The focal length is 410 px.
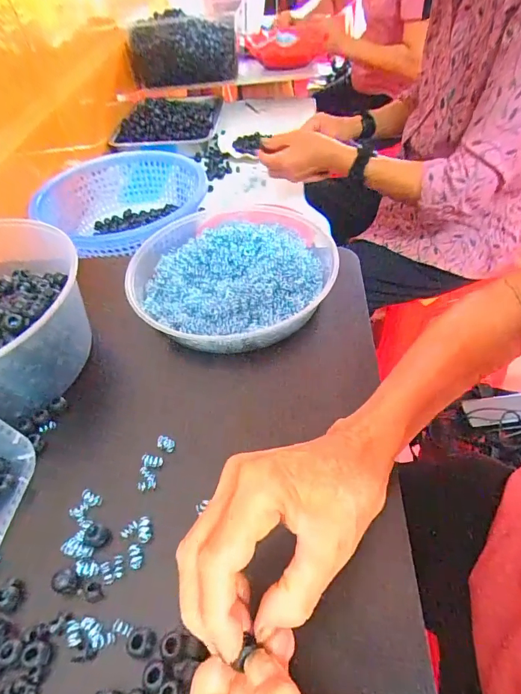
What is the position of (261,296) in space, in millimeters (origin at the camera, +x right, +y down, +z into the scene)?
(1, -53, 431)

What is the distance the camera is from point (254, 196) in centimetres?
84.6

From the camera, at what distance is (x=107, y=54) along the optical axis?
1021mm

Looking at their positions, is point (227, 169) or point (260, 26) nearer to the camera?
point (227, 169)

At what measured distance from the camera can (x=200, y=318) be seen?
1.365ft

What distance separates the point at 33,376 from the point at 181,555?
235mm

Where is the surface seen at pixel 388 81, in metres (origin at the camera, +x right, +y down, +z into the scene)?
(0.393, -0.816, 1.256)

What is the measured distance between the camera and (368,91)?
1.321 m

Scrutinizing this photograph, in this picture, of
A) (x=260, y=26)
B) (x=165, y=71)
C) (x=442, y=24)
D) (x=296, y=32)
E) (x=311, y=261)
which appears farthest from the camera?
(x=260, y=26)

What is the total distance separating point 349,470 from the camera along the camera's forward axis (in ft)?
0.703

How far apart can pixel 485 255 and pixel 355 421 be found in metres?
0.654

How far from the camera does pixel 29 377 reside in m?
0.356

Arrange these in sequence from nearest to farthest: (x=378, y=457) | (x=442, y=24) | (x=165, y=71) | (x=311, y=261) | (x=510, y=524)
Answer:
(x=378, y=457)
(x=510, y=524)
(x=311, y=261)
(x=442, y=24)
(x=165, y=71)

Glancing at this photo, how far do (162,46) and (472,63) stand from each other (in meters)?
0.913

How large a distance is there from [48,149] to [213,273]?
0.622 m

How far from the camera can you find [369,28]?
1.126 metres

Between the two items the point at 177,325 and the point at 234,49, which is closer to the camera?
the point at 177,325

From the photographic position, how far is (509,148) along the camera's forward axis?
0.576 meters

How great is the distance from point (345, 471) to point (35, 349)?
28.1 cm

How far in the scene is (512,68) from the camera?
1.734ft

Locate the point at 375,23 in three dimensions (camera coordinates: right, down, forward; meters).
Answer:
(0.306, -0.860, 1.085)

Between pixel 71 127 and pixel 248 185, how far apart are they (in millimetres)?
628

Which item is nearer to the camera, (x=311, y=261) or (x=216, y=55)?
(x=311, y=261)
